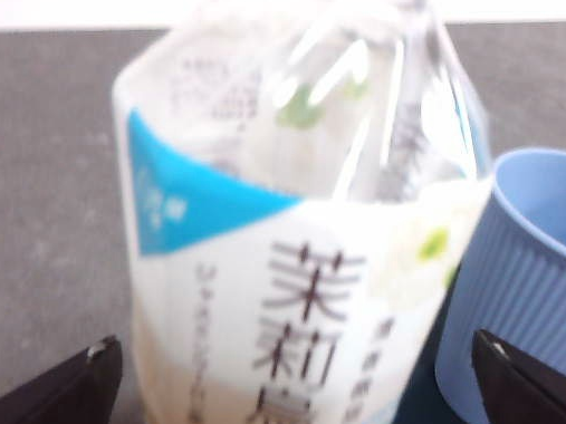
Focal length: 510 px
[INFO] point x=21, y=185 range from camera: 34.5 cm.
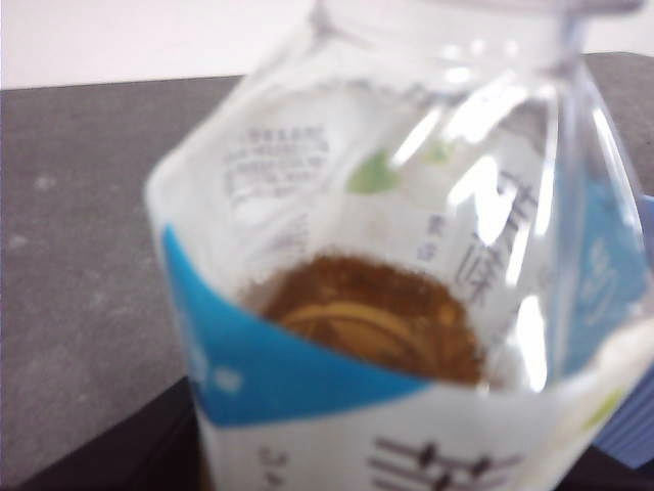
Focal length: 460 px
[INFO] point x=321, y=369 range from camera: 9.8 cm.
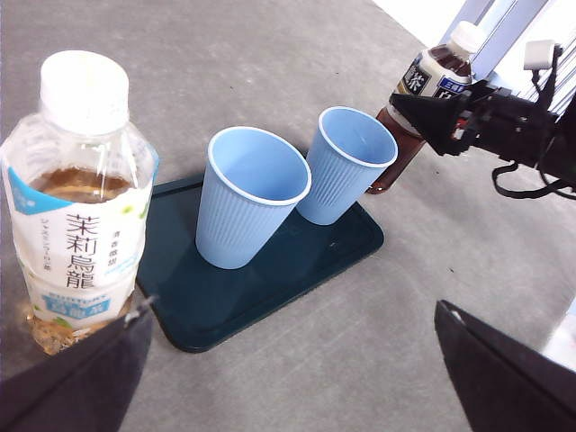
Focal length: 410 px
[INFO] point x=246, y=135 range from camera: 33.8 cm.
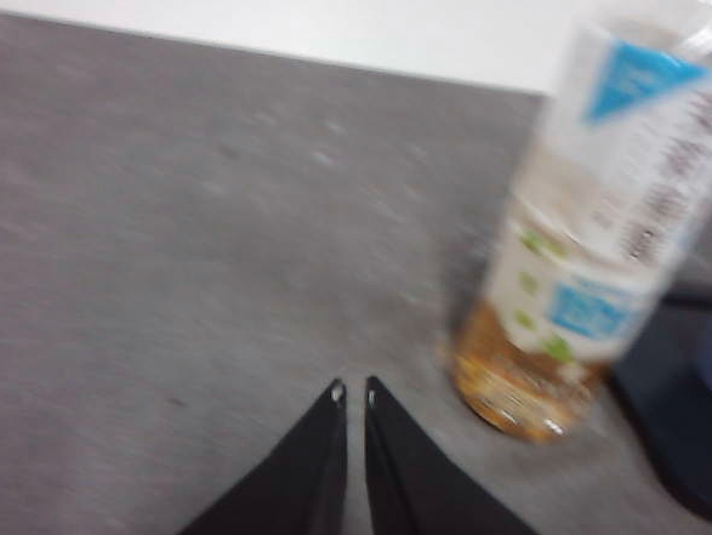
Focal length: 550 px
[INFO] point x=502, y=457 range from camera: 25.2 cm.
